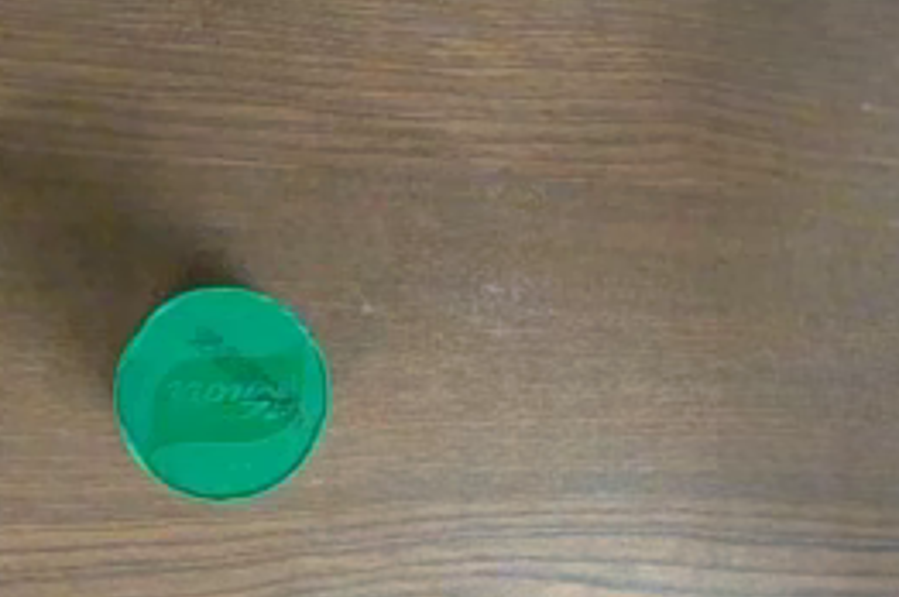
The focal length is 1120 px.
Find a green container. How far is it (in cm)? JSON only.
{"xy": [221, 392], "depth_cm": 34.0}
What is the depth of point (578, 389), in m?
0.443
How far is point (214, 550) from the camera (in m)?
0.420
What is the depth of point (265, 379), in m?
0.342
